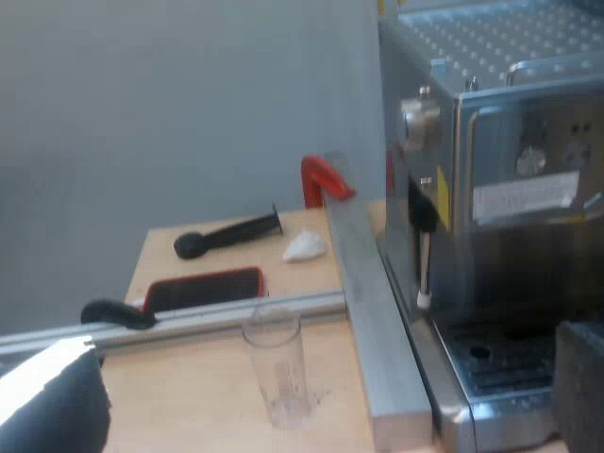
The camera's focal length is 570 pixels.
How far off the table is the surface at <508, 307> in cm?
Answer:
approx. 5 centimetres
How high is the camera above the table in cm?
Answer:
approx. 43 centimetres
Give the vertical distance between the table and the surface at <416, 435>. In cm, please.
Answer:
approx. 2 centimetres
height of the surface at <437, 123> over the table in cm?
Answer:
approx. 29 centimetres
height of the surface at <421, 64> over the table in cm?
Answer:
approx. 31 centimetres
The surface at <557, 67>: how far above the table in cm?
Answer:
approx. 32 centimetres
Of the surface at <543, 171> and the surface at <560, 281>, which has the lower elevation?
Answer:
the surface at <560, 281>
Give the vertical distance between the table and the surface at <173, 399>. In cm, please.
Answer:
approx. 0 centimetres
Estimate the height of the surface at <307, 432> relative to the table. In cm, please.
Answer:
approx. 0 centimetres
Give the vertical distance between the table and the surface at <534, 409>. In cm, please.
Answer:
approx. 5 centimetres
